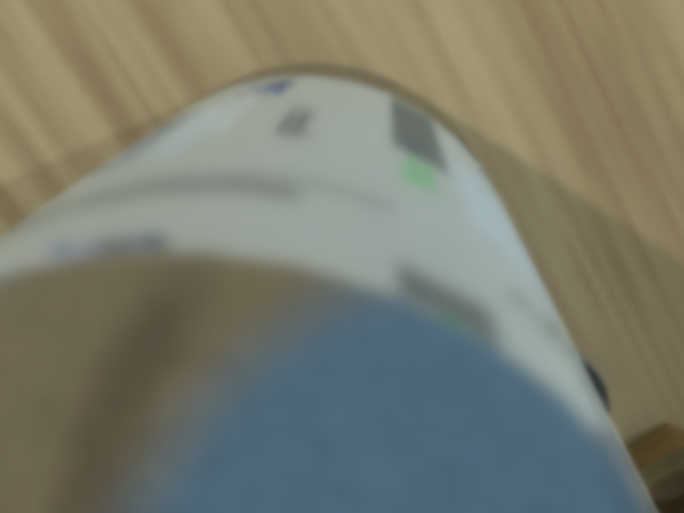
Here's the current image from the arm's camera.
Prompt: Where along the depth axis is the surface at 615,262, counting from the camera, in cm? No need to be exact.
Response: approximately 11 centimeters

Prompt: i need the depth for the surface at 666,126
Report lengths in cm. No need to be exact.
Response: approximately 10 centimeters

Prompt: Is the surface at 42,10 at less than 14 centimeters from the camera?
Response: yep

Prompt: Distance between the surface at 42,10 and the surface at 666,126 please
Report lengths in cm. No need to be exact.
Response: approximately 7 centimeters

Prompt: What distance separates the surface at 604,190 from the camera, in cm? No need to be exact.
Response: approximately 11 centimeters

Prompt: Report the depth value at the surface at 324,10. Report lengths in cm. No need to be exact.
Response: approximately 10 centimeters

